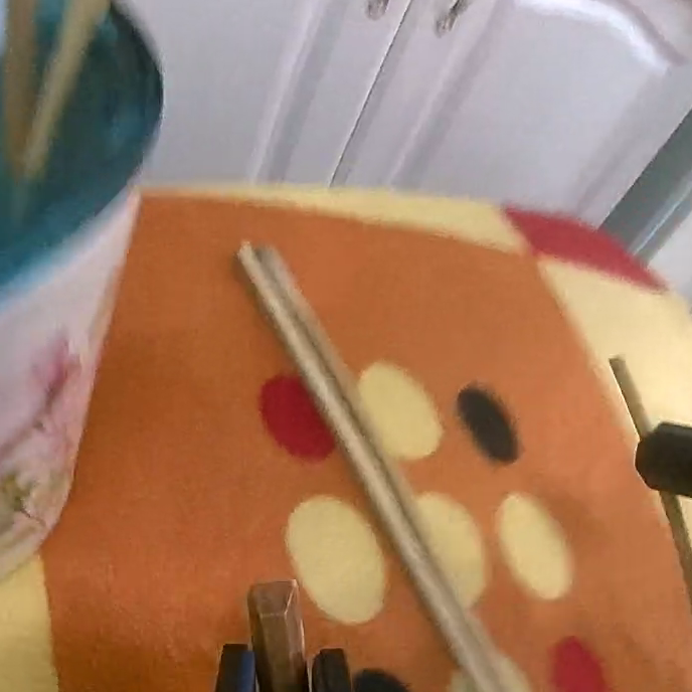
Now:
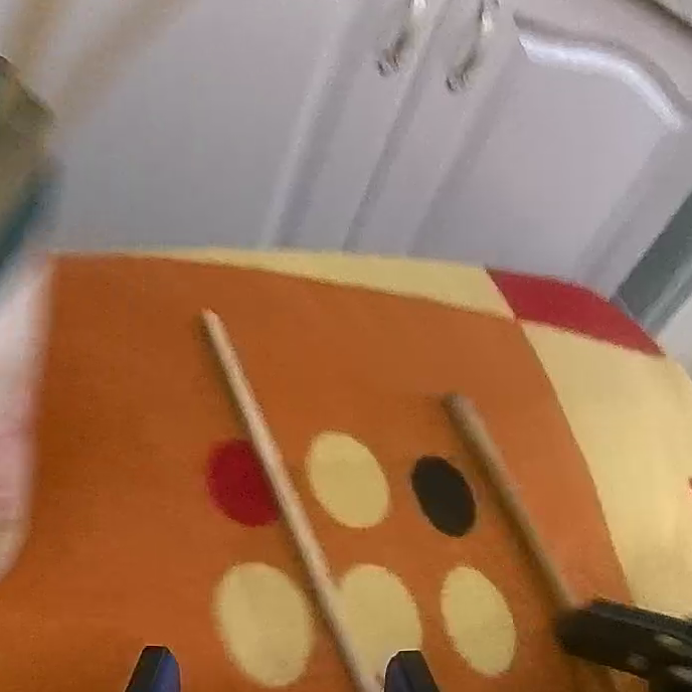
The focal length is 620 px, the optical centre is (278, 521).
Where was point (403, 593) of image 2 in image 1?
[464, 522]
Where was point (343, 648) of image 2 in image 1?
[415, 578]
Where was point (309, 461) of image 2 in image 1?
[361, 392]
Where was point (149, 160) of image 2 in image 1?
hidden
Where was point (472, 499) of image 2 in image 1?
[515, 427]
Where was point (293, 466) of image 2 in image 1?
[346, 398]
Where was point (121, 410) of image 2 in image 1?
[162, 348]
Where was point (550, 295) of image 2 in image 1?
[562, 232]
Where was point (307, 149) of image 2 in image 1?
[294, 91]
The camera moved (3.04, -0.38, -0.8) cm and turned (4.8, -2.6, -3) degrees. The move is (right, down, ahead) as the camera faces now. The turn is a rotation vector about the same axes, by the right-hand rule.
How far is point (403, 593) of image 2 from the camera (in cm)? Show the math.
Match in image 1: (464, 522)
Lens distortion: small
Without the rotation = (464, 522) rotated by (-4.8, 2.6, 3) degrees = (494, 585)
Disparity in x = 494 − 403 = 91 px
Pixels from centre = 494 − 278 = 216 px
Depth = (focal length × move right − pixels from centre × move ahead) / disparity = (620 × 3.04 − 216 × (-0.8)) / 91 = (1884.8 − (-172.8)) / 91 = 2057.6 / 91 = 22.6 cm
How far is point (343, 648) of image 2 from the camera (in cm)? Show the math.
Match in image 1: (415, 578)
Lens distortion: small
Without the rotation = (415, 578) rotated by (-4.8, 2.6, 3) degrees = (442, 640)
Disparity in x = 442 − 343 = 99 px
Pixels from centre = 442 − 278 = 164 px
Depth = (focal length × move right − pixels from centre × move ahead) / disparity = (620 × 3.04 − 164 × (-0.8)) / 99 = (1884.8 − (-131.2)) / 99 = 2016 / 99 = 20.4 cm
